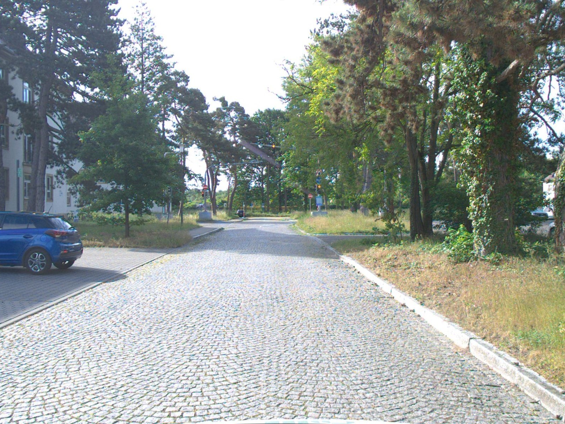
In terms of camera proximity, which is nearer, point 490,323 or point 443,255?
point 490,323

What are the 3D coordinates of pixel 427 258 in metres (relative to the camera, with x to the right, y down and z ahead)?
(3.18, 0.98, 12.57)

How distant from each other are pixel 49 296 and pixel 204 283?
3.02 meters

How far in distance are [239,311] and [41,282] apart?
675 cm

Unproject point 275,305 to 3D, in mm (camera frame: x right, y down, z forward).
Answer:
(-117, 1429, 9127)

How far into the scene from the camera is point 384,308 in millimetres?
9140

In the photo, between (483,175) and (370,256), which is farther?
(370,256)

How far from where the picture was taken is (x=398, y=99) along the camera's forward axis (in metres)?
16.1

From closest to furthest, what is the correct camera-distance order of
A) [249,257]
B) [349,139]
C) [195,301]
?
1. [195,301]
2. [249,257]
3. [349,139]

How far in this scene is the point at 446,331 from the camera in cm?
745

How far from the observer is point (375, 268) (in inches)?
531

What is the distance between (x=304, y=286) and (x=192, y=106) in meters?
61.5

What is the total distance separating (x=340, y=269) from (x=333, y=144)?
25.8ft

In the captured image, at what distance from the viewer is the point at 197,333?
7.10 m

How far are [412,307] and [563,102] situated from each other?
1191 centimetres

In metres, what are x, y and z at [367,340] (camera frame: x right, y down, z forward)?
(1.02, 1.45, 6.81)

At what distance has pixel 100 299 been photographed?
10.6 m

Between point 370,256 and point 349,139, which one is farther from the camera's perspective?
point 349,139

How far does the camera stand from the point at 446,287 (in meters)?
9.63

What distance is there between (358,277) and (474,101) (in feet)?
14.7

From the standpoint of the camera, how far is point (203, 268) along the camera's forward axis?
15.1 m

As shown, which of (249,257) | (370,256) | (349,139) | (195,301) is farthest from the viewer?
(349,139)

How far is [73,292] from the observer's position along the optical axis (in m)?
11.5
